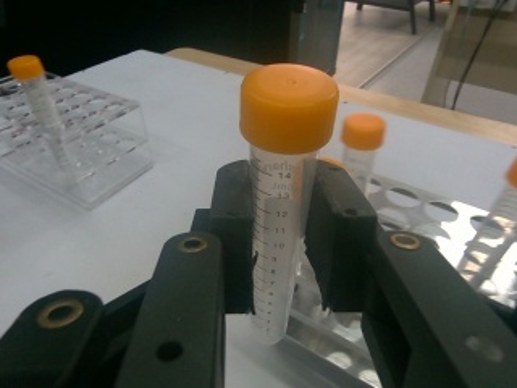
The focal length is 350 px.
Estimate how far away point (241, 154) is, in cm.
38.0
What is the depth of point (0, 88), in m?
0.340
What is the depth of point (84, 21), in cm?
86.8
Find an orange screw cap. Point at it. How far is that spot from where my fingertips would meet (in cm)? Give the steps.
Where the fingertips would meet: at (281, 214), depth ~ 11.2 cm
Orange screw cap: at (364, 125), depth ~ 17.0 cm
Ahead = object depth - fingertip depth = 17.0 - 11.2 = 5.8 cm
Right of the fingertips ~ 4.5 cm
Down from the fingertips ~ -4.0 cm
Straight-line distance = sqrt(ahead**2 + right**2 + down**2) = sqrt(5.8**2 + 4.5**2 + (-4.0)**2) = 8.4 cm
